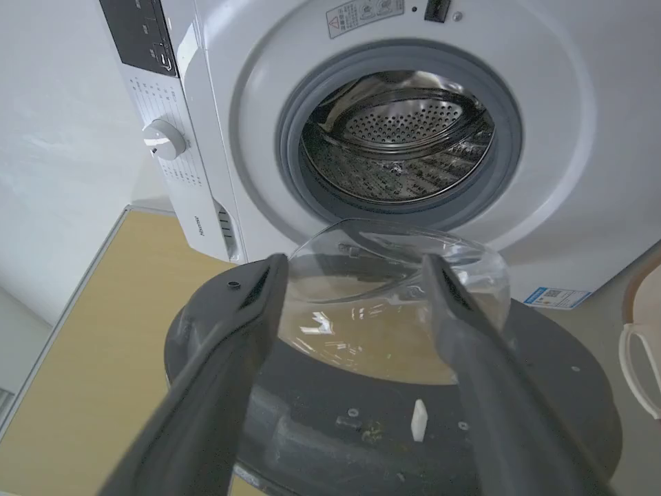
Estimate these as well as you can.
The camera is separated from pixel (321,195) by 58.6 cm.
Of pixel (60,441) and pixel (572,49), the one in front from the camera's view is pixel (572,49).
From the lens, pixel (643,288) is about 41.8 cm away.
From the viewpoint of this photo, pixel (481,328) is 7.9 cm away.
Pixel (228,88) appears at a camera distance of 42.0 cm.
